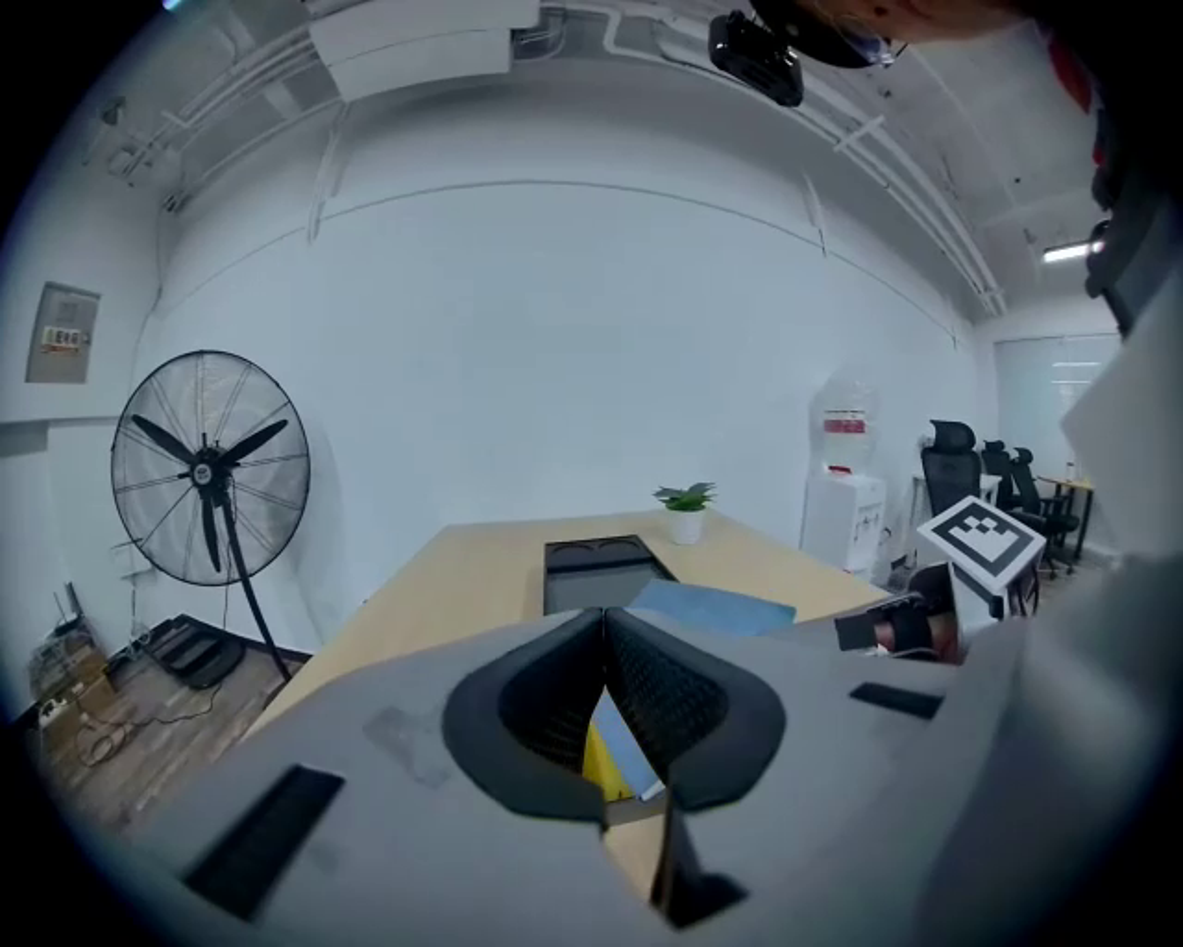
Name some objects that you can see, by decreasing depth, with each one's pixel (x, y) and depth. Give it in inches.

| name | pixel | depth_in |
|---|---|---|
| potted green plant | [686, 507] | 27.3 |
| black tray | [612, 570] | 18.4 |

